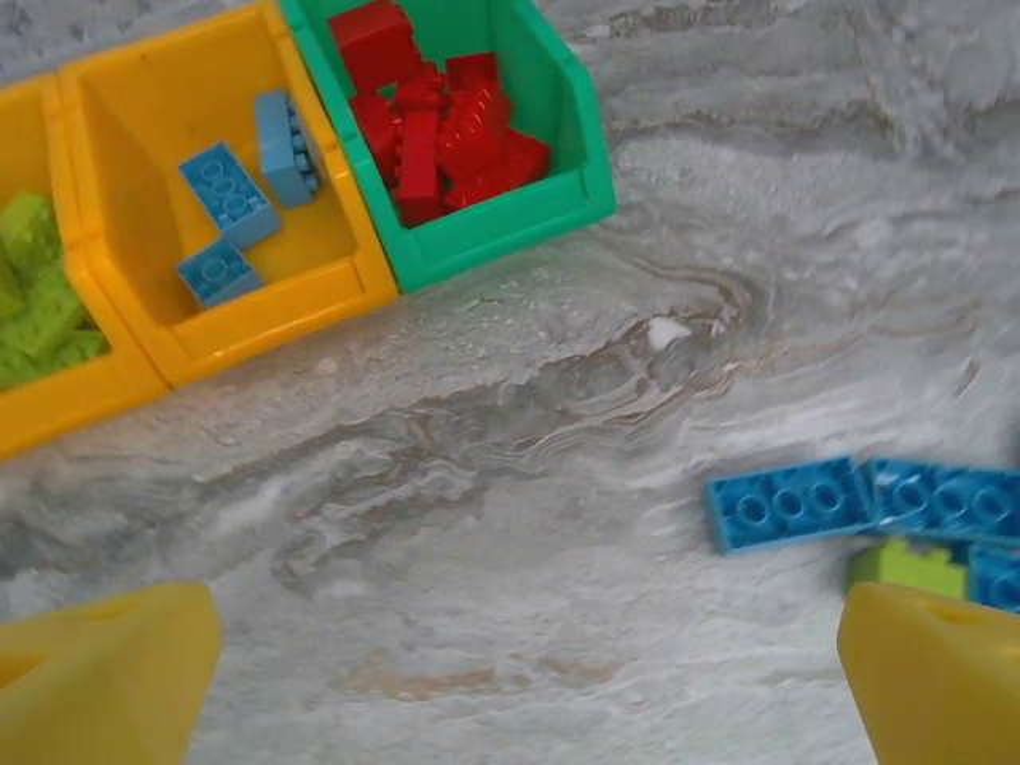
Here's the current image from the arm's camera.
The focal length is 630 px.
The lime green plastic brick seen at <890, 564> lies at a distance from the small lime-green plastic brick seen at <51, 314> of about 41 cm.
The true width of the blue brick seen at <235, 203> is 3 cm.
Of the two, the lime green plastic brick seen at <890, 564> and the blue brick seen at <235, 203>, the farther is the blue brick.
